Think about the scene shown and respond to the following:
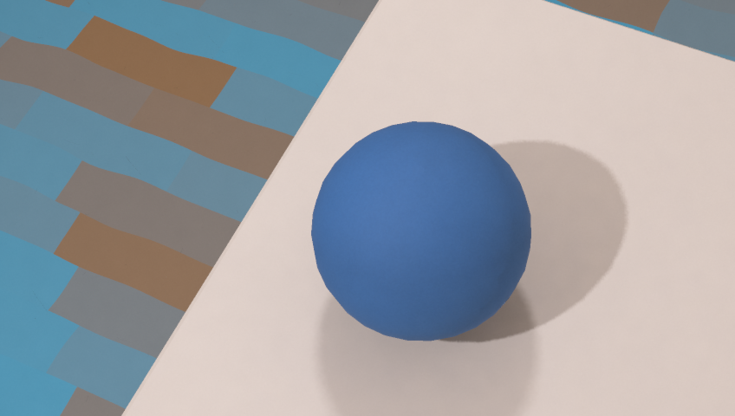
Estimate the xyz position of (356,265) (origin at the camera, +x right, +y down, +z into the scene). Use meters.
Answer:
(-0.003, 0.016, 0.375)

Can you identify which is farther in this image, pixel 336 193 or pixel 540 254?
pixel 540 254

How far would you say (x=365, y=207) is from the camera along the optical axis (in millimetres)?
373

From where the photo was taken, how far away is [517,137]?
0.457 metres

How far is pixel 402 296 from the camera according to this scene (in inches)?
14.70

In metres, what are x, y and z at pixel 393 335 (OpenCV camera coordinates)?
(0.008, 0.038, 0.393)

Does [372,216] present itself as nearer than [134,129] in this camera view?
Yes

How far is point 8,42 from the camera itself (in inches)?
61.20

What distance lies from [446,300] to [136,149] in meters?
1.125

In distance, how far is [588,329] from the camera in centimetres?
41.7

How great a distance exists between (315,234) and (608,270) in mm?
101

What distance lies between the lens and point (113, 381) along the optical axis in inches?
51.62

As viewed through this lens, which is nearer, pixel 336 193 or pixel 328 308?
pixel 336 193

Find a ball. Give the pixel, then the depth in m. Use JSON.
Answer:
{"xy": [421, 230], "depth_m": 0.367}

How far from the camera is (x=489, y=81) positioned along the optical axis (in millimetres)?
471

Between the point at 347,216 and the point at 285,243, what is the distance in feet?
0.225

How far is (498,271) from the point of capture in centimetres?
37.8

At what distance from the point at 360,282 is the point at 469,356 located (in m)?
0.057
